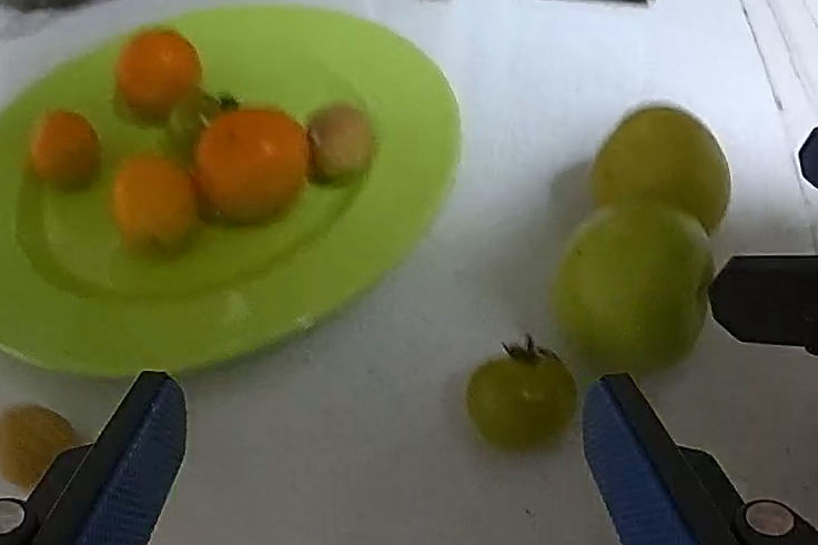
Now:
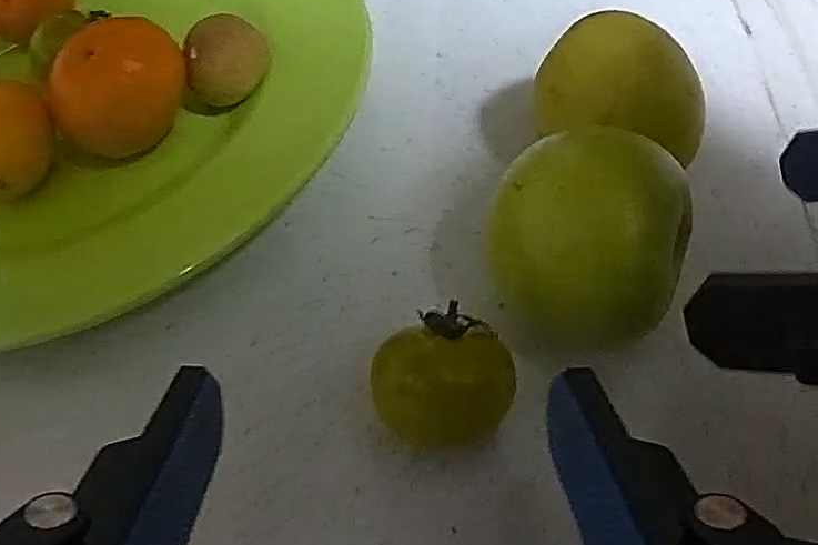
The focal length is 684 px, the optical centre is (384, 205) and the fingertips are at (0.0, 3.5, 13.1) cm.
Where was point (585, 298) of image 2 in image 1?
[631, 337]
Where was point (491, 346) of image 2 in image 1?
[559, 373]
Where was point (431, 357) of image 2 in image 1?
[513, 378]
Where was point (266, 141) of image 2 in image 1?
[377, 210]
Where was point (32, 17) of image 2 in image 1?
[168, 99]
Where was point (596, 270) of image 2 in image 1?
[639, 314]
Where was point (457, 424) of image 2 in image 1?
[532, 441]
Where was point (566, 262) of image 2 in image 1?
[616, 310]
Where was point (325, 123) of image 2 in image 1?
[426, 195]
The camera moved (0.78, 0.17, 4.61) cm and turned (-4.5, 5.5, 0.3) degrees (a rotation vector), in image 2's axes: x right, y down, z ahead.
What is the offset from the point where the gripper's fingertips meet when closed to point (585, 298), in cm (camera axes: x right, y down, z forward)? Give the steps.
Match in image 1: (631, 337)
Lens distortion: too large to triangulate
Estimated depth ≈ 13.3 cm
Right of the camera ≈ 4.1 cm
Down from the camera ≈ 1.9 cm
Offset = (right, down, depth) − fingertips = (4.1, 1.9, 13.3) − (0.0, 3.5, 13.1) = (4.1, -1.6, 0.2) cm
Between the fingers? maybe
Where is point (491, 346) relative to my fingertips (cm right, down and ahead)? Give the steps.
Match in image 1: (559, 373)
Lens distortion: too large to triangulate
Estimated depth ≈ 13.6 cm
Right of the camera = (x − centre x) × depth / focal length = (491 − 384) × 13.6 / 684 = 2.1 cm
Down from the camera = (y − centre y) × depth / focal length = (346 − 205) × 13.6 / 684 = 2.8 cm
Offset = (right, down, depth) − fingertips = (2.1, 2.8, 13.6) − (0.0, 3.5, 13.1) = (2.1, -0.7, 0.5) cm
Between the fingers? maybe
